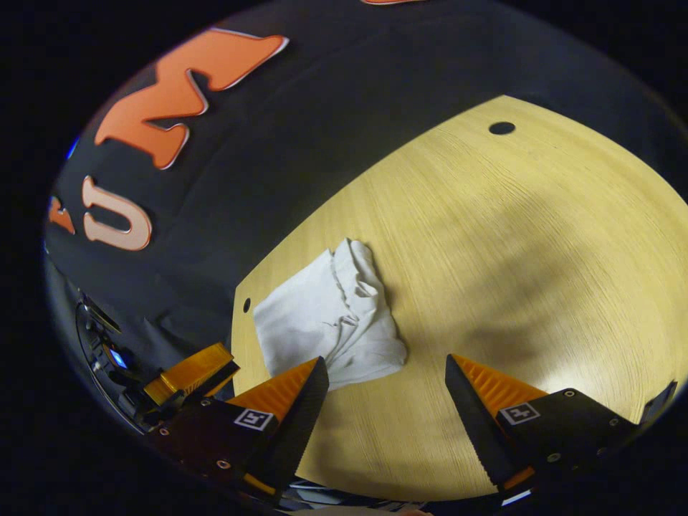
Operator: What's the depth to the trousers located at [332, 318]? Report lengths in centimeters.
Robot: That's 32.0 cm.
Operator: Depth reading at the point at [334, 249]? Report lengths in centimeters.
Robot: Estimated at 47.8 cm.
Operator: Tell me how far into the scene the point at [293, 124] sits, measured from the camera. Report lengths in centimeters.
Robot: The point at [293, 124] sits about 39.6 cm away.
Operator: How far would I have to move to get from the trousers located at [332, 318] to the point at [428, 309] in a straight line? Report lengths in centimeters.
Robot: About 13.6 cm, straight-line.
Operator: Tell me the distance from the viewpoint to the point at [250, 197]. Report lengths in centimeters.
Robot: Depth: 53.1 cm.
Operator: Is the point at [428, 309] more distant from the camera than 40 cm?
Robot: No.
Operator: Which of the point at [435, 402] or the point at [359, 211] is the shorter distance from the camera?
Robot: The point at [435, 402] is closer to the camera.
